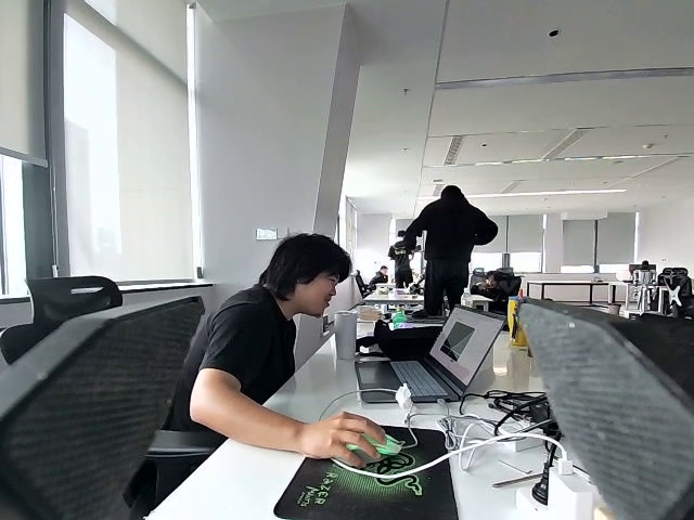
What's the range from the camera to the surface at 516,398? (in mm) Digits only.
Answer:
806
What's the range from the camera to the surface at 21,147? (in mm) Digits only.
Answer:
1335
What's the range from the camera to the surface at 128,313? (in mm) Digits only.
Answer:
70
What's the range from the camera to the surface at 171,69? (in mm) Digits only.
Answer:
2118
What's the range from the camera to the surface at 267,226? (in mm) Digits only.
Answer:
2276
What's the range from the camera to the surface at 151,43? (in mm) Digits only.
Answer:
1944
